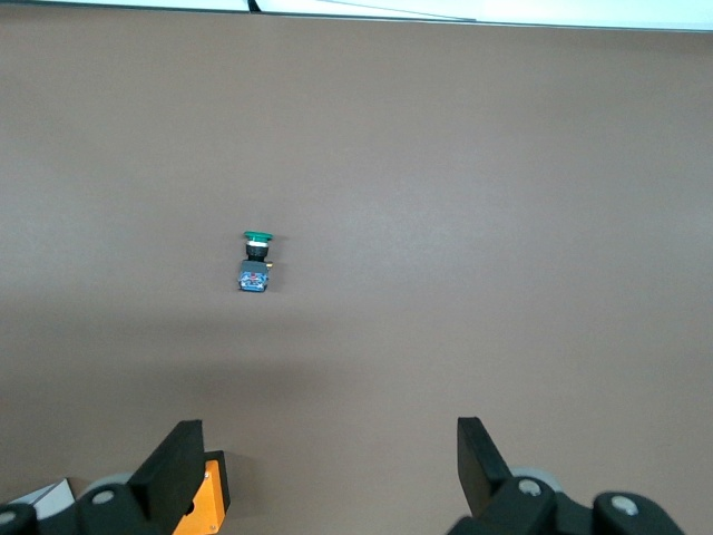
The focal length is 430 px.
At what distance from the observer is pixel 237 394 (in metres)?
0.59

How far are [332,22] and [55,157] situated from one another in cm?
41.7

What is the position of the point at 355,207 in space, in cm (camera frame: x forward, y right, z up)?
(59.7, -0.4, 8.5)

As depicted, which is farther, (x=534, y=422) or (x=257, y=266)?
(x=534, y=422)

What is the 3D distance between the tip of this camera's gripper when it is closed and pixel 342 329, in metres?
0.44

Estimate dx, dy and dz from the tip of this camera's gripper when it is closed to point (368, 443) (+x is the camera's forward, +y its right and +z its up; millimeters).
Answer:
(443, 24, -185)

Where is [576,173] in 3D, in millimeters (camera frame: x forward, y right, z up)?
(614, 312, 138)

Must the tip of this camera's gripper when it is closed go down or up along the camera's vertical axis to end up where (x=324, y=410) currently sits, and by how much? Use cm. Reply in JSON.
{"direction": "down", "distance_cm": 13.8}

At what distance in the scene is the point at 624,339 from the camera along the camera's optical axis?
0.62 meters

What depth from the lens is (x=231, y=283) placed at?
590 millimetres

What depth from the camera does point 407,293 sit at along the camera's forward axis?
1.984 feet

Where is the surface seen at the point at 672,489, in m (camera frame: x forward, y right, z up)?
(0.634, 0.465, -0.327)

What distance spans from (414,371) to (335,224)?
0.23 meters

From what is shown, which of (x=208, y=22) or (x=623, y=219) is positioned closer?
(x=208, y=22)

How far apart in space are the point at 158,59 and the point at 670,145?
732mm

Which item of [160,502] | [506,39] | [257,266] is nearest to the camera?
[160,502]

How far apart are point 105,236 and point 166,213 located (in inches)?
3.47

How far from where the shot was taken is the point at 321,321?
59.8cm

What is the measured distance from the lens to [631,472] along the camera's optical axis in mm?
630

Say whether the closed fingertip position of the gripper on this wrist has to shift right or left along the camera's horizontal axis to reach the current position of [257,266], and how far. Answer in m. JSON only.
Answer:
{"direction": "left", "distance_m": 0.122}

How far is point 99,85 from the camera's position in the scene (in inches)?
22.59

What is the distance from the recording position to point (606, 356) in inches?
24.55

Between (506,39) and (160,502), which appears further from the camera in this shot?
(506,39)

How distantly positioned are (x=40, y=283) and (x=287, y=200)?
35.1 centimetres

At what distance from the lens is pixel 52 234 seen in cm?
57.5

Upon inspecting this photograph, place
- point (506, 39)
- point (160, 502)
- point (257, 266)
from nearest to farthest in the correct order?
1. point (160, 502)
2. point (257, 266)
3. point (506, 39)

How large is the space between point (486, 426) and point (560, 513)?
0.56m
